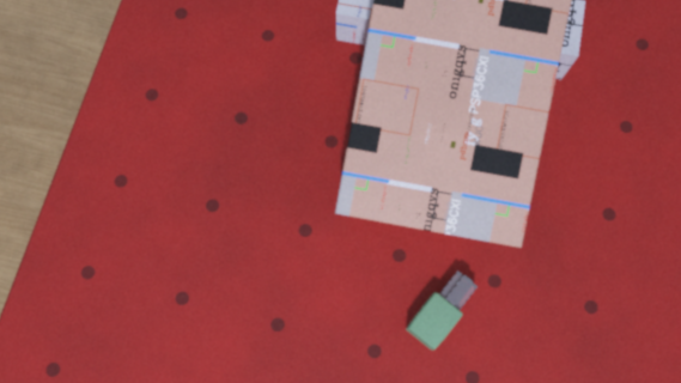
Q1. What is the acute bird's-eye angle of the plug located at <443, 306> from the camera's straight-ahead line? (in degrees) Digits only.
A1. 41

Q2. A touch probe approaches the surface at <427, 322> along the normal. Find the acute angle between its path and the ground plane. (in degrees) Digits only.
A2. 89

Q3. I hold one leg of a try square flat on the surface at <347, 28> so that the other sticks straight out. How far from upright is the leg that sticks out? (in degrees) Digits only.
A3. 90

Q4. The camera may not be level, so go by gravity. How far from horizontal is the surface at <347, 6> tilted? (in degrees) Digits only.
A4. 0

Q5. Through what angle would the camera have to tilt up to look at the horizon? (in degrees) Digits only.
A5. 74

